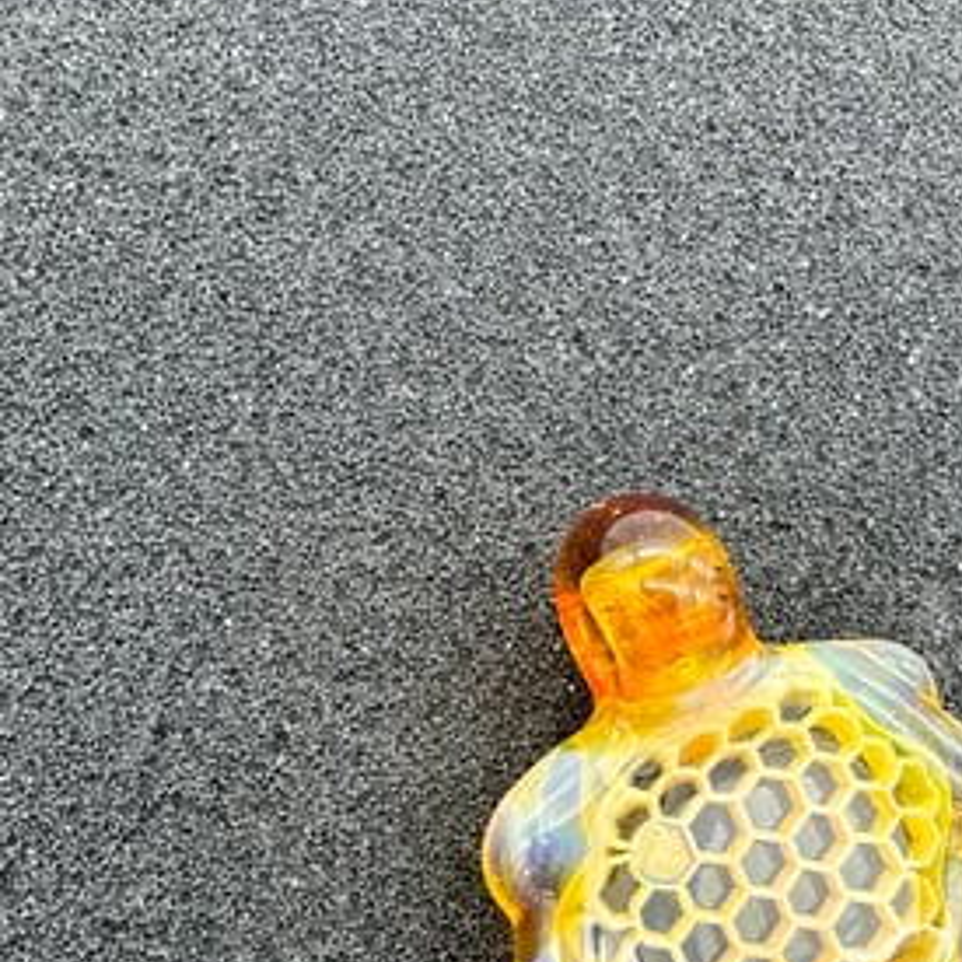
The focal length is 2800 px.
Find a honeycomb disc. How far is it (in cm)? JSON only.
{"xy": [767, 879], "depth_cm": 15.5}
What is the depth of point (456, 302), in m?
0.178
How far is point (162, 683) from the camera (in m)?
0.170
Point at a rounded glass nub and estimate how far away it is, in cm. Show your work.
Location: (648, 599)
Edges: (599, 505), (694, 683)
Span in pixels = sqrt((694 - 599)^2 + (683 - 505)^2) = 202 px
Physical span ≈ 1.1 cm
Distance from the camera = focal length * physical span / span in pixels = 2800 * 1.1 / 202 = 15.2 cm
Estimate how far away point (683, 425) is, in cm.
17.7
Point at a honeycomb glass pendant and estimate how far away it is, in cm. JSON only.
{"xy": [778, 939], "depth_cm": 15.5}
